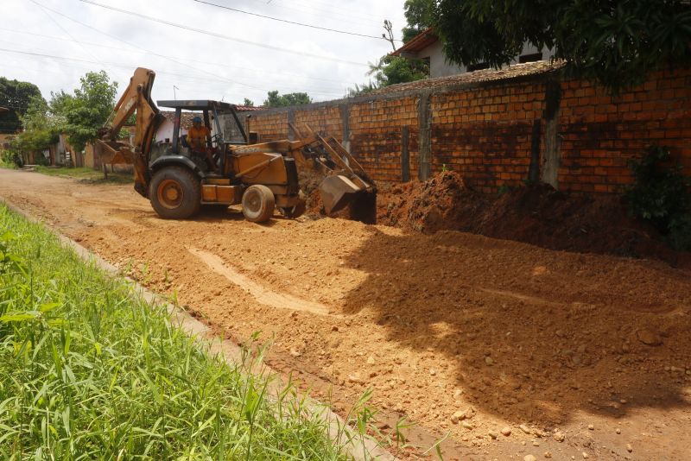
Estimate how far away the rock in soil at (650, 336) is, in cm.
379.9
